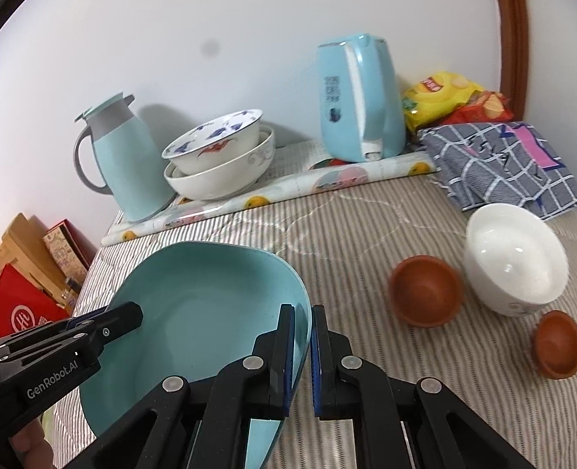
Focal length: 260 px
Depth of point (201,202) from the viewer? [cm] 39.6
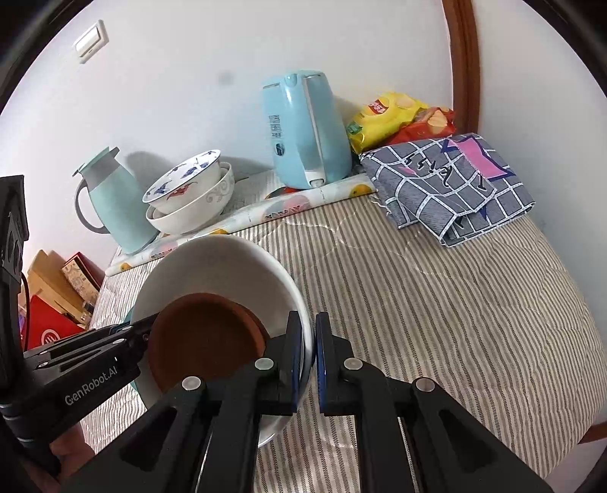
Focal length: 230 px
Depth of point (268,158) from the viewer? [cm] 49.6
